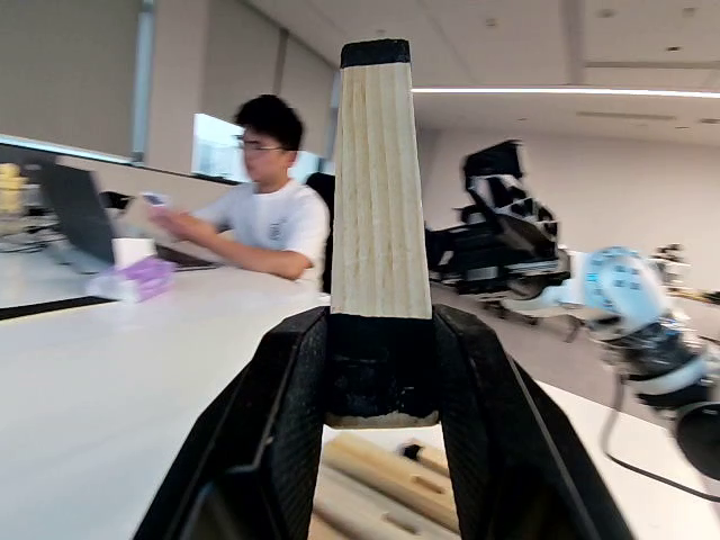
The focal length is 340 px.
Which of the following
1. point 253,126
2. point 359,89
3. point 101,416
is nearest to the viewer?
point 359,89

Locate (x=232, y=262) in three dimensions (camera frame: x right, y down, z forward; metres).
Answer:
(-0.437, -0.094, 1.066)

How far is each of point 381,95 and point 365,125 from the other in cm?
1.5

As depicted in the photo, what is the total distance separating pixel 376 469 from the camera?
327 millimetres

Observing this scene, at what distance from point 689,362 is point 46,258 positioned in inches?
46.18

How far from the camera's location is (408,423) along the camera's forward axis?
0.277ft

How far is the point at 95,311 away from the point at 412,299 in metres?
0.698

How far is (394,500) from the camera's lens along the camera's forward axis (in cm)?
30.2

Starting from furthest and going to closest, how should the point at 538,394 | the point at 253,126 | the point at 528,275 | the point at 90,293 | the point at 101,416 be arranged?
the point at 253,126, the point at 90,293, the point at 101,416, the point at 528,275, the point at 538,394

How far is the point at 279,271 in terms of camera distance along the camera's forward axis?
106.7cm

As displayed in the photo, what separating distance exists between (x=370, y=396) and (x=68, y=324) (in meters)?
0.639

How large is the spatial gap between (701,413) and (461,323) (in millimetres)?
333

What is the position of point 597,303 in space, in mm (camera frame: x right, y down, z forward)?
(190, 9, 289)

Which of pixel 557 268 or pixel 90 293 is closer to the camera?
pixel 557 268

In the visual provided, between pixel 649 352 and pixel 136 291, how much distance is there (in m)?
0.781

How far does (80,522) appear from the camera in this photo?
24.3 centimetres

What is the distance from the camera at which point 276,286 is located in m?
0.945

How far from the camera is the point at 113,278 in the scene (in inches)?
25.55

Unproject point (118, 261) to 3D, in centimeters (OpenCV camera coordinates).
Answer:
(-48.8, -6.0, 65.9)

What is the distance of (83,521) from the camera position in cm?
24.5

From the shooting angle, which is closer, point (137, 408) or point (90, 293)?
point (137, 408)

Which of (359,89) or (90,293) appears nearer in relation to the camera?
(359,89)

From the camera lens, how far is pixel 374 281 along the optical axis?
9.6 centimetres
